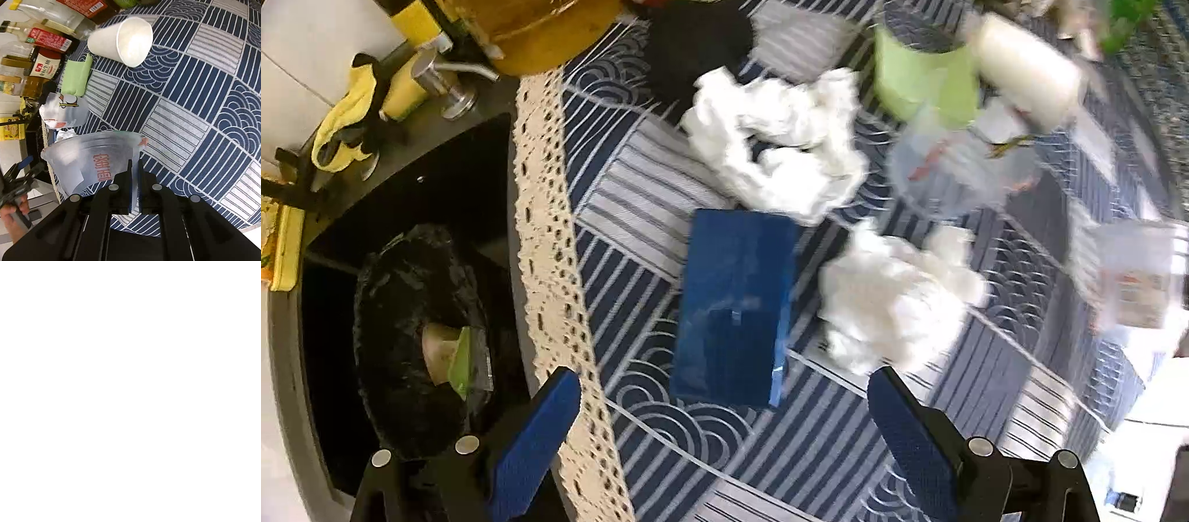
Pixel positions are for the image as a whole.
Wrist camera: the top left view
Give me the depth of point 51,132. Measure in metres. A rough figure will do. 0.32 m
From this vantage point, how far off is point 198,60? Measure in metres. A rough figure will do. 0.12 m
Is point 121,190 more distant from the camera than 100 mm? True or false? false
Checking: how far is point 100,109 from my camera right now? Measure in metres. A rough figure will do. 0.21 m
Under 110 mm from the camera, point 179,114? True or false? false
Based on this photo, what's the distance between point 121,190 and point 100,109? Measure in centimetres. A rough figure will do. 16 cm
